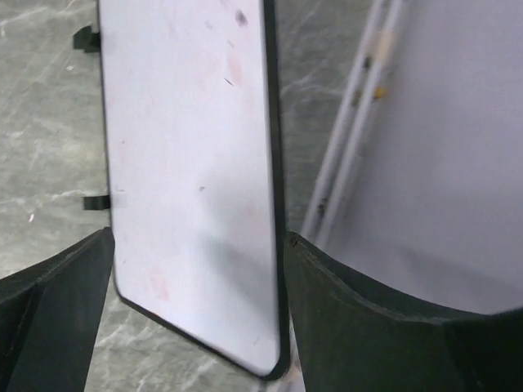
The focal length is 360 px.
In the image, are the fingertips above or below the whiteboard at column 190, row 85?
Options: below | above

below

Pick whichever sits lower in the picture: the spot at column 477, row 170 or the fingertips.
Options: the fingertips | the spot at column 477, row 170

the fingertips

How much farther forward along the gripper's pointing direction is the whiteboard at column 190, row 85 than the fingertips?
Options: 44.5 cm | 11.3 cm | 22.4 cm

11.3 cm

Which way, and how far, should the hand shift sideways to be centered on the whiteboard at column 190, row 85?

0.7 cm left

